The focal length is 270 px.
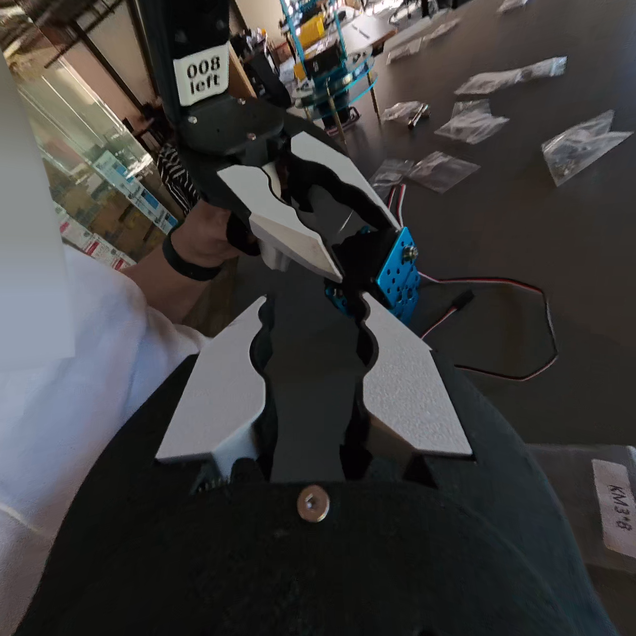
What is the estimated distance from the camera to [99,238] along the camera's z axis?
7.951 ft

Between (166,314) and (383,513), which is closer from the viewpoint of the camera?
(383,513)

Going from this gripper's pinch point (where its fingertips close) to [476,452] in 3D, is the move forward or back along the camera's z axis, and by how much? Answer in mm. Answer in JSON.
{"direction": "back", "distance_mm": 91}

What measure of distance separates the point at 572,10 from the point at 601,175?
35.4 centimetres

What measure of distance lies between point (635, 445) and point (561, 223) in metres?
0.142

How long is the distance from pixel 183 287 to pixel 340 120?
34.1cm

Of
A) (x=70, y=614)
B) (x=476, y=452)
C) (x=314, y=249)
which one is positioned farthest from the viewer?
(x=314, y=249)

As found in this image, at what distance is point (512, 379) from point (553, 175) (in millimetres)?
176

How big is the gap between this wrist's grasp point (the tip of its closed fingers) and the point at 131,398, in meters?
0.137

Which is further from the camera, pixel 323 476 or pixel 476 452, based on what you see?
pixel 323 476

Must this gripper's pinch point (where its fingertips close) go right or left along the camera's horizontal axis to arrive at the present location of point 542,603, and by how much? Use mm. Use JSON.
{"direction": "right", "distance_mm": 35}

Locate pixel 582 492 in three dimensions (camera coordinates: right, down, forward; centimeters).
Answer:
(10.9, 7.2, 10.9)

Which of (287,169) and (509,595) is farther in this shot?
(287,169)

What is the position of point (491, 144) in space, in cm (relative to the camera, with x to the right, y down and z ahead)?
(16.9, -16.9, 26.0)

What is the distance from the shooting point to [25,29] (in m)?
3.241

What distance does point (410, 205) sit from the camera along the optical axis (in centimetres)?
25.9

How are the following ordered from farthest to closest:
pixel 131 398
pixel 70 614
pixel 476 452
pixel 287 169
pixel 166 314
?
pixel 166 314 → pixel 287 169 → pixel 131 398 → pixel 476 452 → pixel 70 614

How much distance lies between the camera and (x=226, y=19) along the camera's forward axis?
150 mm

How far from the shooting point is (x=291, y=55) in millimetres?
4868

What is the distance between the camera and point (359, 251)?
0.521 feet

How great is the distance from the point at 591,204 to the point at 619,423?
14.8 centimetres

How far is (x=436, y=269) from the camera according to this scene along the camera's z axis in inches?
8.05

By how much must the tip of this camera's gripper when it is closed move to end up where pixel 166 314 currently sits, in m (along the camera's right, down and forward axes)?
(-0.167, 0.010, 0.144)

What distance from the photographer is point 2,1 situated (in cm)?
308.8

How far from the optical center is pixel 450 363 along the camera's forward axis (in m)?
0.088

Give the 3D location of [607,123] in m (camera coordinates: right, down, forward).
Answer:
(0.213, -0.143, 0.196)

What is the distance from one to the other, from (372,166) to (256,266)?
0.622ft
